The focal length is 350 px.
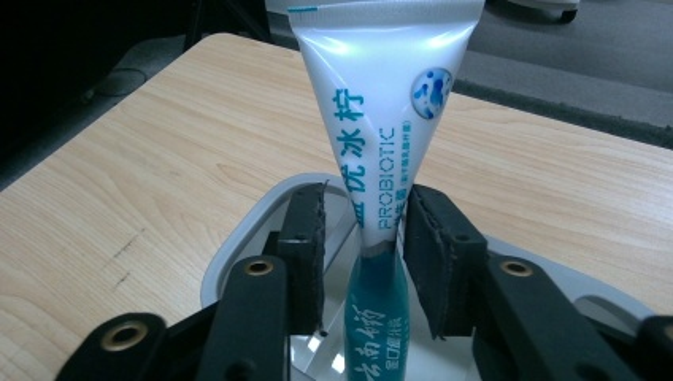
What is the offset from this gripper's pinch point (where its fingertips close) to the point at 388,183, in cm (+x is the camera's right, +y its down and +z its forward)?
(0.4, -0.8, -3.0)

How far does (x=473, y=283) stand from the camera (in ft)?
0.23

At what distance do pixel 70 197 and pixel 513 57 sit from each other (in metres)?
1.45

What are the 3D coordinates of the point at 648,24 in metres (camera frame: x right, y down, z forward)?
(1.243, -0.659, 1.367)

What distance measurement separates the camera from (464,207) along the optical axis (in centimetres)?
27.0

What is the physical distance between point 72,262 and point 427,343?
0.869ft

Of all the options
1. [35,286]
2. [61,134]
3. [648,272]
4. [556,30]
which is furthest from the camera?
[556,30]

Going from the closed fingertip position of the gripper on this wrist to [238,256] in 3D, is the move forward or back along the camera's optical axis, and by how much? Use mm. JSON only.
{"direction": "forward", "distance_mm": 26}

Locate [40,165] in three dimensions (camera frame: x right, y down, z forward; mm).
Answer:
(-282, -23, 327)

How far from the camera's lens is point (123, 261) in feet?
0.85

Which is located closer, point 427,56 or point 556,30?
point 427,56

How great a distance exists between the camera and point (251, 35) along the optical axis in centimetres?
126.8

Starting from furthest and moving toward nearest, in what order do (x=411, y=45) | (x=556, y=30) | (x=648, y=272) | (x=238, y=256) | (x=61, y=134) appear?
(x=556, y=30) → (x=61, y=134) → (x=648, y=272) → (x=238, y=256) → (x=411, y=45)

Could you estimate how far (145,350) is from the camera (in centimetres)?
5.3

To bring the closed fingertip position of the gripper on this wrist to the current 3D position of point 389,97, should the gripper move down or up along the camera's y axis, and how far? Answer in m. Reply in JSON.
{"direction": "up", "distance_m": 0.026}

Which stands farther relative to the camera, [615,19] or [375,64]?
[615,19]

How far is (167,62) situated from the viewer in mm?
1451

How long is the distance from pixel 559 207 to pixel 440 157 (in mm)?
98

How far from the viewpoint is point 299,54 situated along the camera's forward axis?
0.41m

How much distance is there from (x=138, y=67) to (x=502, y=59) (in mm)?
1461

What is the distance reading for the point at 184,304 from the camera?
9.32 inches

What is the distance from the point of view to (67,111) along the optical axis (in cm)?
125.3

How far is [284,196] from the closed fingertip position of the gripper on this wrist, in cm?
4.6

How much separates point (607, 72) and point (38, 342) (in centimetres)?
161.4

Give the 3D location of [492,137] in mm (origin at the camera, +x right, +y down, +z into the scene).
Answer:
(142, -48, 310)

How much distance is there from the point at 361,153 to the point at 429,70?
0.074 feet

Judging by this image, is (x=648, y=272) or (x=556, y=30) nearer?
(x=648, y=272)
